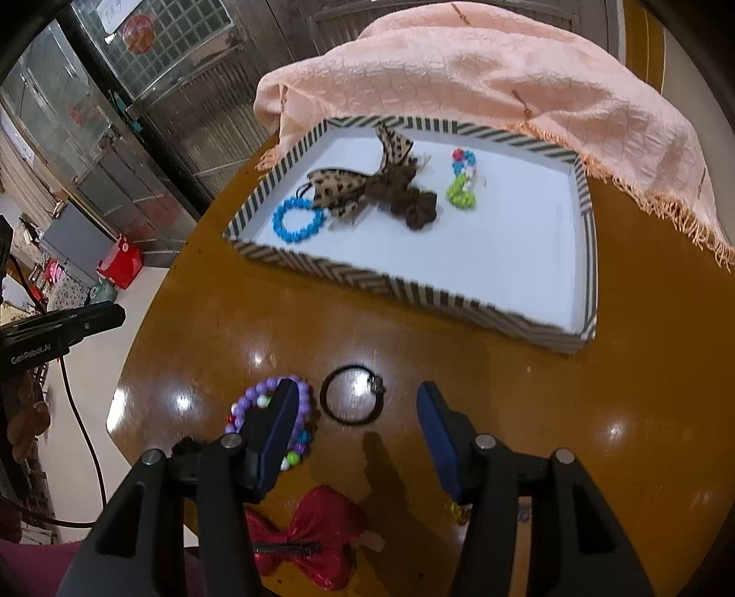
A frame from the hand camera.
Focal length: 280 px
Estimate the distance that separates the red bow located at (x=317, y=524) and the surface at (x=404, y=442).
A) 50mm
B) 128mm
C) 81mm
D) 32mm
C)
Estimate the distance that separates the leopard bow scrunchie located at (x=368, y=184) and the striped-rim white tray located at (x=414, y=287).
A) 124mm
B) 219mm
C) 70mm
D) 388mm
A)
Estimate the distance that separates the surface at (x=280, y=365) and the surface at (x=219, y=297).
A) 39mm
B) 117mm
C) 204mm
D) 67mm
B)
